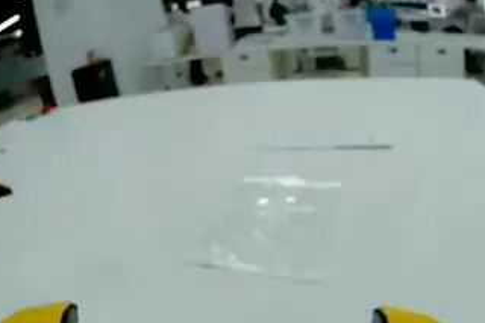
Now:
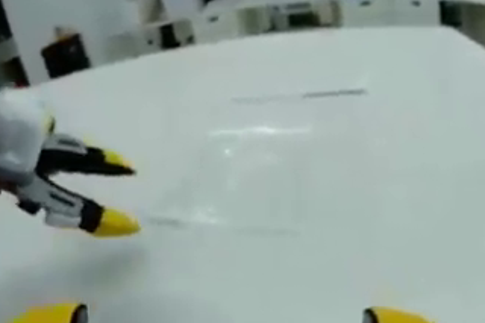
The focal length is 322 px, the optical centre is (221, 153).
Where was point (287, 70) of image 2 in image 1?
[314, 118]
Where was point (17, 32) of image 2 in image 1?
[48, 50]
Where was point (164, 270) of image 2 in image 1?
[189, 307]
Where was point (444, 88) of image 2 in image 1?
[465, 144]
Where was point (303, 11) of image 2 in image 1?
[331, 54]
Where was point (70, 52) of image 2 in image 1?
[100, 76]
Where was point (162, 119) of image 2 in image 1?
[192, 158]
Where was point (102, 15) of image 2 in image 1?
[134, 43]
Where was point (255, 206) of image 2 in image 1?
[279, 254]
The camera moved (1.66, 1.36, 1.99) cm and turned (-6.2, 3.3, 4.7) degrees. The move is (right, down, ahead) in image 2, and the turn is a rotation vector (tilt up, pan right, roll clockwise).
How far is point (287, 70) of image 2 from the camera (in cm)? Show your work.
Same point in image 1: (314, 118)
Lens distortion: small
Without the rotation = (314, 118) rotated by (6.2, -3.3, -4.7) degrees = (291, 76)
Parallax in y = 76 − 70 = 6 px, too small to triangulate
Depth by eye ≈ 73.4 cm
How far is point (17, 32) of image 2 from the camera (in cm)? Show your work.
Same point in image 1: (48, 50)
Lens distortion: too large to triangulate
Depth by eye ≈ 214.0 cm
